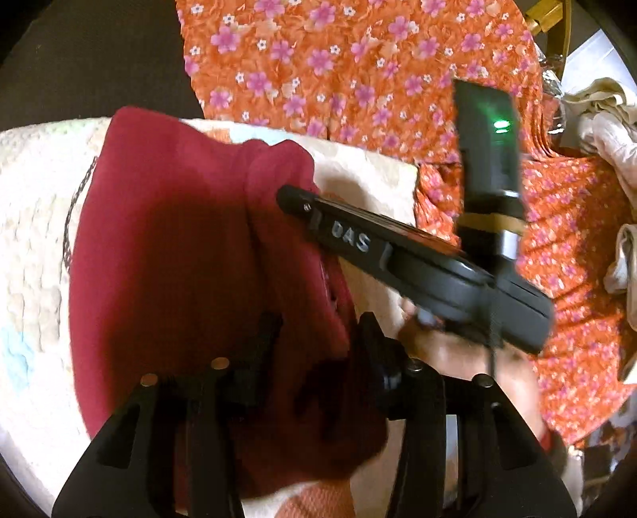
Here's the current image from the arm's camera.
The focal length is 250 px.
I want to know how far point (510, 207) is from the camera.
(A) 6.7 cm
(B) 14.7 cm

A

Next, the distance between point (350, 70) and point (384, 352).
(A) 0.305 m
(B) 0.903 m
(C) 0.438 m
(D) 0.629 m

A

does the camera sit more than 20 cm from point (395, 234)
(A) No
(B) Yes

A

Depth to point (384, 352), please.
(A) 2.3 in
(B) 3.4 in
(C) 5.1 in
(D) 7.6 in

B

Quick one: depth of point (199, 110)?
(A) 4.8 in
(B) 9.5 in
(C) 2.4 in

B

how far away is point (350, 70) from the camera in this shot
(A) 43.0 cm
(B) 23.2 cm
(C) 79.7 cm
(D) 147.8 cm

B

